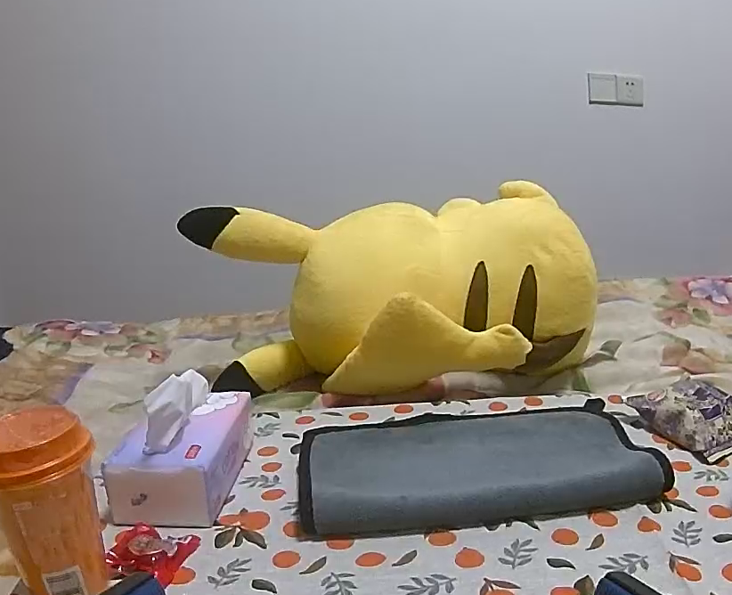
distance camera to the purple packet @ (698,417) (millimeters) = 566
estimated depth of the small red wrapper @ (150,550) (millimeters) = 431
spatial distance the spot at (363,323) to the orange cup @ (37,511) (millimeters) = 463
range to the towel @ (481,470) (millimeters) = 515
